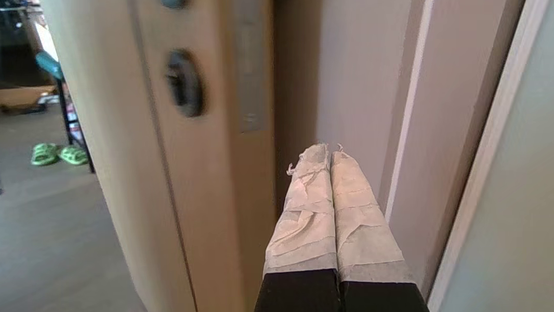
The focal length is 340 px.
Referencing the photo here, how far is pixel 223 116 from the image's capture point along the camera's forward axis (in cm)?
24.5

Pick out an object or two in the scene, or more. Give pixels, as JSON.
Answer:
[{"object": "beige room door", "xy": [184, 163]}]

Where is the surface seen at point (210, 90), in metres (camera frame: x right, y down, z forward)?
(-0.048, -0.047, 0.247)

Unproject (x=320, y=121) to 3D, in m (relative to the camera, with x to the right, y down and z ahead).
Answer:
(0.040, -0.031, 0.315)

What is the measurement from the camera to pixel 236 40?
8.80 inches

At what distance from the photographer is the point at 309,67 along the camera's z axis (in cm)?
30.4

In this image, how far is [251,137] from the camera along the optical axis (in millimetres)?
258

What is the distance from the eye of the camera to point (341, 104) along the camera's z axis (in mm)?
289

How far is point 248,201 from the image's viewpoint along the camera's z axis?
0.286 metres

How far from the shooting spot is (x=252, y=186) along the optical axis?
0.918ft

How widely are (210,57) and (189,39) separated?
0.028 meters

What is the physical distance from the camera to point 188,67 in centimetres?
25.3
